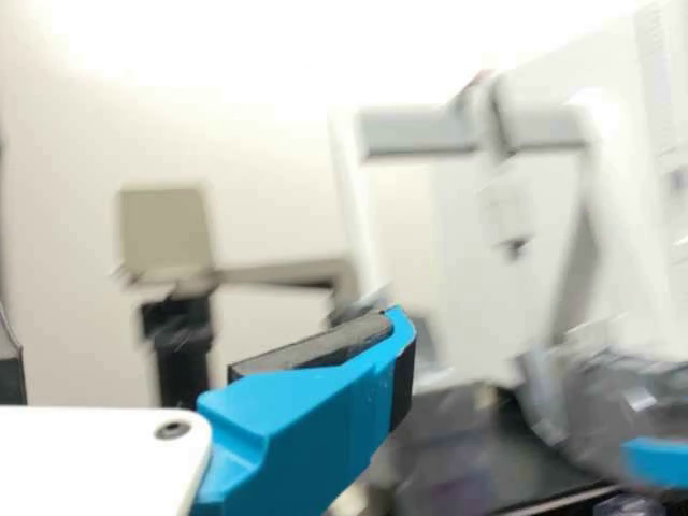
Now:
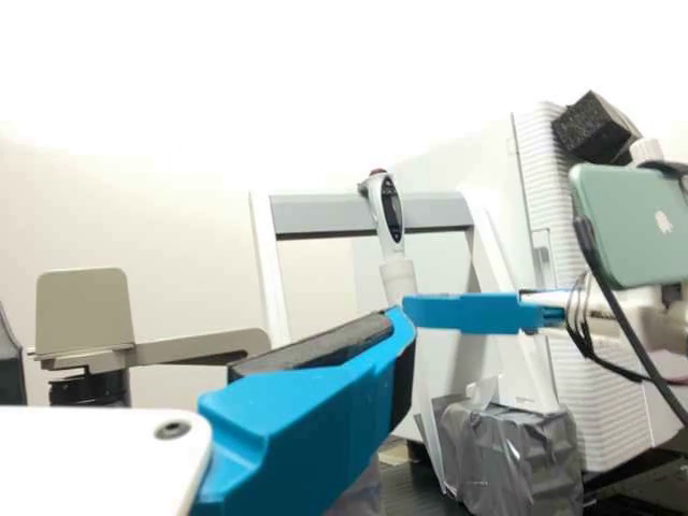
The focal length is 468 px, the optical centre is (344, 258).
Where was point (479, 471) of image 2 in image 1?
[589, 421]
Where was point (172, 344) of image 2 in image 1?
[255, 271]
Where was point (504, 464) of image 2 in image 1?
[619, 416]
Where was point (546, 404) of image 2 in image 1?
[674, 350]
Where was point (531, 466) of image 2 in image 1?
[653, 418]
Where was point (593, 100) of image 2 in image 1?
out of view
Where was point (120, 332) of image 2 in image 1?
[200, 256]
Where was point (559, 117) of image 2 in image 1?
out of view
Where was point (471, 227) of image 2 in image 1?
[585, 147]
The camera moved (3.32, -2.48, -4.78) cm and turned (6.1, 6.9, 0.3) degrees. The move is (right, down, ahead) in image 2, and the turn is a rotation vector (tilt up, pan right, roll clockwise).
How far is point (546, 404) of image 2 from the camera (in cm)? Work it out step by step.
Match in image 1: (674, 350)
Lens distortion: small
With the camera's turn undone = (674, 350) rotated by (-6.1, -6.9, -0.3) degrees = (603, 393)
Parallax in x = 603 - 546 = 57 px
Pixels from centre = 603 - 344 = 259 px
Depth = (focal length × move right - pixels from centre × move ahead) / parallax = (468 × 3.32 - 259 × (-4.78)) / 57 = (1553.76 - (-1238.02)) / 57 = 2791.78 / 57 = 49.0 cm
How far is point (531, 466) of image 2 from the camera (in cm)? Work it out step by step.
Match in image 1: (653, 418)
Lens distortion: small
With the camera's turn undone = (653, 418) rotated by (-6.1, -6.9, -0.3) degrees = (589, 461)
Parallax in x = 589 - 531 = 58 px
Pixels from centre = 589 - 344 = 245 px
Depth = (focal length × move right - pixels from centre × move ahead) / parallax = (468 × 3.32 - 245 × (-4.78)) / 58 = (1553.76 - (-1171.1)) / 58 = 2724.86 / 58 = 47.0 cm
